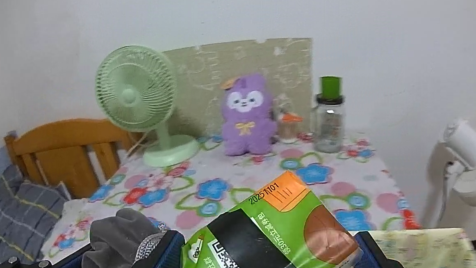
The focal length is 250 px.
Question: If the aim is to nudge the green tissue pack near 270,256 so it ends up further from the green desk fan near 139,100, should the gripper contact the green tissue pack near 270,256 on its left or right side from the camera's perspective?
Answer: left

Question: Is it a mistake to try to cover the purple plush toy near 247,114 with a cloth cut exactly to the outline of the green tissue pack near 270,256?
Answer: yes

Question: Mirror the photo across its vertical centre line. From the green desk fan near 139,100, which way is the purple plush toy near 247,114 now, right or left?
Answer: left

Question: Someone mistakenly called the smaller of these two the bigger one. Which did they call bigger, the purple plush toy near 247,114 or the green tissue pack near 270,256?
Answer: the green tissue pack

